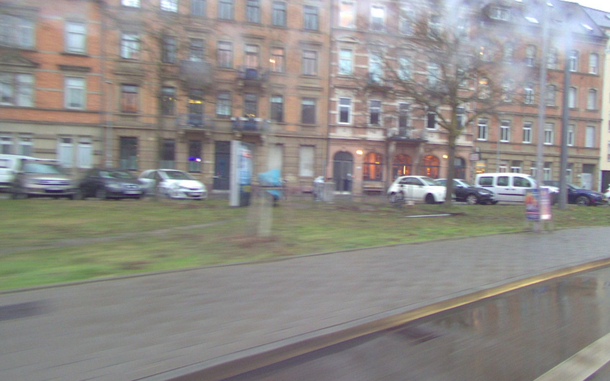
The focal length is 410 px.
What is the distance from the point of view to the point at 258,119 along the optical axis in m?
29.6

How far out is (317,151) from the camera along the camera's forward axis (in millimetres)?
32020

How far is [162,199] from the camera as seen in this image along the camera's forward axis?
15376mm

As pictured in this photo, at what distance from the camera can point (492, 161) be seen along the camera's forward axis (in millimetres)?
35492

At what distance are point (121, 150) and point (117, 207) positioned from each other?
19.0 metres

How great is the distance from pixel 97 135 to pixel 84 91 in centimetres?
295

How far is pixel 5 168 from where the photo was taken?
23.8 metres

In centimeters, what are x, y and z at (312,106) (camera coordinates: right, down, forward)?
(65, -702, 3555)

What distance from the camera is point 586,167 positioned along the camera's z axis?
37.7m

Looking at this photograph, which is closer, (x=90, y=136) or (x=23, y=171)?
(x=23, y=171)

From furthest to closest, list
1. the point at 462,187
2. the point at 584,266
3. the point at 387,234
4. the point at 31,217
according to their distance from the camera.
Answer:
the point at 462,187, the point at 31,217, the point at 387,234, the point at 584,266

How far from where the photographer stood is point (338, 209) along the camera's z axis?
15.6 meters

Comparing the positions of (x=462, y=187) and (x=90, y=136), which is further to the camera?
(x=90, y=136)

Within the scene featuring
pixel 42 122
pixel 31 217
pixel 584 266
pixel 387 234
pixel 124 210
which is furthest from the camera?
pixel 42 122

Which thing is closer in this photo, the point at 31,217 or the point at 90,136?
the point at 31,217

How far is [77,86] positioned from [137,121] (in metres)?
4.38

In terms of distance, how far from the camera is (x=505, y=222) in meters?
13.7

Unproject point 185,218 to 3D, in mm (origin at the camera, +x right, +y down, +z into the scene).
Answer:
(-3419, 776, 11910)

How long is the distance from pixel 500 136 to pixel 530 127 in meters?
3.50

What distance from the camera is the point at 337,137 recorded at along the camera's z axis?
32191 mm

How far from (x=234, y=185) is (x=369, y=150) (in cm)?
1966

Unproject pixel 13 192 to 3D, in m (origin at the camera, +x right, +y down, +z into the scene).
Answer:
(-12.27, 0.09, 17.71)

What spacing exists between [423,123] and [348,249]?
28.2m
